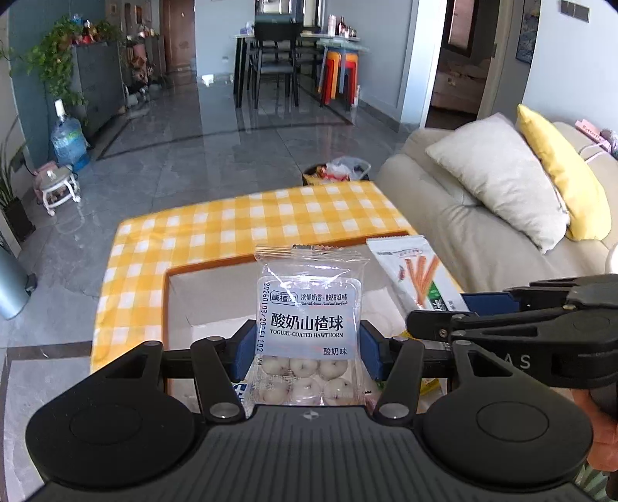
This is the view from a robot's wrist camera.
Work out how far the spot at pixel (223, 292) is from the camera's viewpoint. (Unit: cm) 32.7 centimetres
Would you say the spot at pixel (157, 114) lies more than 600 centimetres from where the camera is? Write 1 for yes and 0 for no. 0
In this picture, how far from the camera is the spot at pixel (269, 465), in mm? 44 millimetres
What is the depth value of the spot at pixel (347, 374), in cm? 13.4 centimetres
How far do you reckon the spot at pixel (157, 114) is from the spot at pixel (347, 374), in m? 3.124 metres
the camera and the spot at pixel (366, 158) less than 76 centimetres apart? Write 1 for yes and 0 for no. 0
